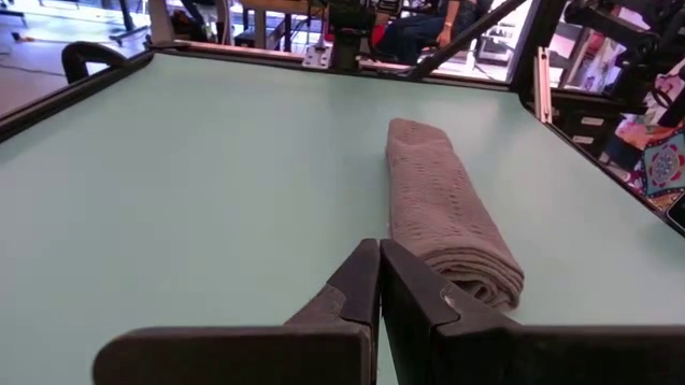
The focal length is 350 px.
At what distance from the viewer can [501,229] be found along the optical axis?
1.173 feet

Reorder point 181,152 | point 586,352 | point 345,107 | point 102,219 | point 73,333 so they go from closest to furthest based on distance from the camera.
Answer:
point 586,352
point 73,333
point 102,219
point 181,152
point 345,107

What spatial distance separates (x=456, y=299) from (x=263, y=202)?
30.4cm

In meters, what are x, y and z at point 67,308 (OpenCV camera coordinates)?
(-0.182, 0.076, 0.229)

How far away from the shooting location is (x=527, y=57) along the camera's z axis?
72.5cm

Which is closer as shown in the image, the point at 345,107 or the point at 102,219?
the point at 102,219

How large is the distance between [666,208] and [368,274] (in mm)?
497

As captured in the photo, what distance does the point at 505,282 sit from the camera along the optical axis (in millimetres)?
243

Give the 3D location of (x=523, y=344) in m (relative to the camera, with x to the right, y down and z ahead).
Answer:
(0.018, 0.016, 0.035)

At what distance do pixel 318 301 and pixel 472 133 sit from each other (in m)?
0.554

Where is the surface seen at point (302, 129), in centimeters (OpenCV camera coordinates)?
(-5.8, -9.2, 51.1)

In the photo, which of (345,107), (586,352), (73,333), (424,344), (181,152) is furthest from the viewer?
(345,107)

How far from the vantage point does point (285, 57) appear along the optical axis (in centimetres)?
77.8

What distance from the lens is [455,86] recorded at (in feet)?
2.560

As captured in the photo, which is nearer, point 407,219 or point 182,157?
point 407,219

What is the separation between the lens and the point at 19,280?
9.52 inches

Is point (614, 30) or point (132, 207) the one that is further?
point (614, 30)

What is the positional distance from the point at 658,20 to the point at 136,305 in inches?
38.36

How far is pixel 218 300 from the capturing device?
24.7 cm

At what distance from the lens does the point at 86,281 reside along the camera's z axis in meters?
0.247

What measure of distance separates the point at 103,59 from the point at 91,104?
0.202 metres

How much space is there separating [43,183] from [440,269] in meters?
0.377

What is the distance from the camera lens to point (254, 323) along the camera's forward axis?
23.6 centimetres
